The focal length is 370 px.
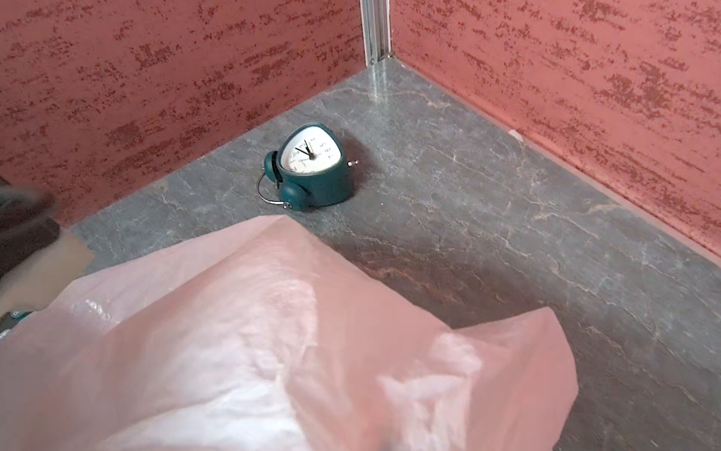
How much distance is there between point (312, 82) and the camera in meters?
0.673

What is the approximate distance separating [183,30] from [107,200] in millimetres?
242

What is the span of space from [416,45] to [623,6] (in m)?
0.333

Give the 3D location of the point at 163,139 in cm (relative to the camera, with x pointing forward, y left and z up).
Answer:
(57.2, 27.0, 11.1)

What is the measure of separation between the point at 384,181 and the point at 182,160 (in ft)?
1.051

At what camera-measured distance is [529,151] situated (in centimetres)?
49.5

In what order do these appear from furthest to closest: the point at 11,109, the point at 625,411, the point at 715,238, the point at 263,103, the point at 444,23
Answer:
the point at 263,103 → the point at 444,23 → the point at 11,109 → the point at 715,238 → the point at 625,411

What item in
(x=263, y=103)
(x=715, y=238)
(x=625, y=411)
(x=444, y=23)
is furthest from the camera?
(x=263, y=103)

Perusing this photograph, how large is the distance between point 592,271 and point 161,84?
57.2 cm

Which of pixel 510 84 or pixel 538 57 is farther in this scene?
pixel 510 84

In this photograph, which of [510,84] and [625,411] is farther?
[510,84]

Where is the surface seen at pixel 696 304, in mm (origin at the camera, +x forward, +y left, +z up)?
(343, -348, -76)

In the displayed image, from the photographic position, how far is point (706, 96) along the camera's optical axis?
327mm

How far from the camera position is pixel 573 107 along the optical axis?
45.3 centimetres

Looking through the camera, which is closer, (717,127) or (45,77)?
(717,127)

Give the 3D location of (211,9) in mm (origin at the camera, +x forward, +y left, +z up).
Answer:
(518, 184, 256)

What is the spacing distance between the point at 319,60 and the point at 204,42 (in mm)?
189

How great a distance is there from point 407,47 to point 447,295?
450mm

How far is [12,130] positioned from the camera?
46.5cm

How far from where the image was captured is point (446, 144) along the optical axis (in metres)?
0.522

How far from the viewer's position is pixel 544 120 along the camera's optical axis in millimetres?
499

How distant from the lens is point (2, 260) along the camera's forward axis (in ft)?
0.444

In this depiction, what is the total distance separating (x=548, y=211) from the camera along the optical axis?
1.422 feet
